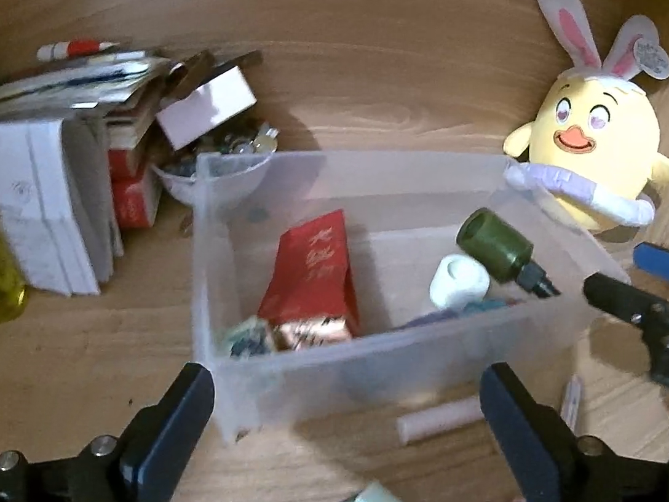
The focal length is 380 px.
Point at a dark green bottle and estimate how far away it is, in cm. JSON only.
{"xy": [495, 243], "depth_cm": 27.4}
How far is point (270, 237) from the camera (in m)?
0.29
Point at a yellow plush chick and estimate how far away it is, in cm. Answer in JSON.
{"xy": [594, 144], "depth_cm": 29.6}
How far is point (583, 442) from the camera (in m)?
0.07
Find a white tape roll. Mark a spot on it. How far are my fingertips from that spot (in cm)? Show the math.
Where the fingertips would meet: pixel (346, 365), depth: about 13.1 cm
White tape roll: pixel (457, 280), depth: about 25.2 cm
Forward = object depth - fingertip depth = 25.2 - 13.1 = 12.1 cm
Right of the fingertips: about 7.6 cm
Down from the fingertips: about -2.5 cm
Straight-line distance = sqrt(forward^2 + right^2 + down^2) = sqrt(12.1^2 + 7.6^2 + (-2.5)^2) = 14.5 cm
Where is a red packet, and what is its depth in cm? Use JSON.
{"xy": [313, 270], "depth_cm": 23.5}
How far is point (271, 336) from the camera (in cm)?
18.5
